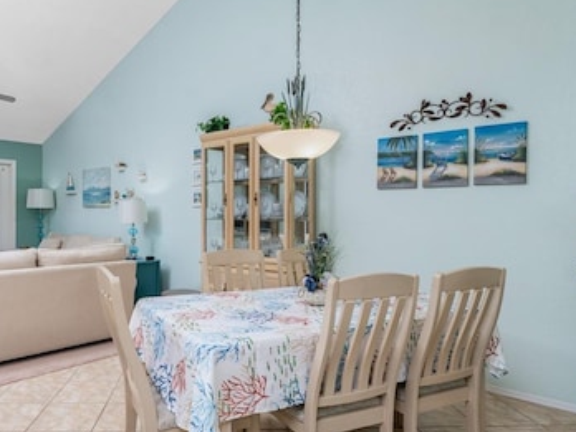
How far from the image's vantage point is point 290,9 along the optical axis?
13.1 ft

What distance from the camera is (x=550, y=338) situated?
299cm

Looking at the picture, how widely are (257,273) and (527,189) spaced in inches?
68.0

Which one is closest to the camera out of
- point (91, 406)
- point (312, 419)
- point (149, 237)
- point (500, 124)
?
point (312, 419)

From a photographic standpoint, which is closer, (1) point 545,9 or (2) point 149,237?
(1) point 545,9

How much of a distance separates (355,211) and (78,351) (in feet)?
8.23

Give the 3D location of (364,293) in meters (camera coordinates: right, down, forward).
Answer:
(0.25, 0.27, 1.65)

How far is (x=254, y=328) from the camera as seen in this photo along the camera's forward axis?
1788mm

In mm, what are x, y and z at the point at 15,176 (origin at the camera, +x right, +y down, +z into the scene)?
(-4304, -625, 6645)

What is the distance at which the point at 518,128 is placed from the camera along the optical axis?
119 inches

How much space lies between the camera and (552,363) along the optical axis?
2.98 m

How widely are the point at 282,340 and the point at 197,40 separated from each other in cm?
398

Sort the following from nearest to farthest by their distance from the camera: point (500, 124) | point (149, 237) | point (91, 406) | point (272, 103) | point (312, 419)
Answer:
point (312, 419)
point (91, 406)
point (500, 124)
point (272, 103)
point (149, 237)

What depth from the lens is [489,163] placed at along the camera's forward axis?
10.2 feet

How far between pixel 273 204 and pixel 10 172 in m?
5.06

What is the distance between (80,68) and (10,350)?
380 cm

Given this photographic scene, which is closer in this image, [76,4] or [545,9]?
[545,9]

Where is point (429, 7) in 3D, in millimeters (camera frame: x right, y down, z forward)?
(940, -1432, 3287)

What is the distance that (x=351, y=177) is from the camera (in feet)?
11.9

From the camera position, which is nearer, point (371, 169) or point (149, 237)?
point (371, 169)

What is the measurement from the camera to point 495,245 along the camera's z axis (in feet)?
10.3

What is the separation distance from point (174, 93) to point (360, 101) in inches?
93.5

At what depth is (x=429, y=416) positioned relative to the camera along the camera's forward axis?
2837 millimetres
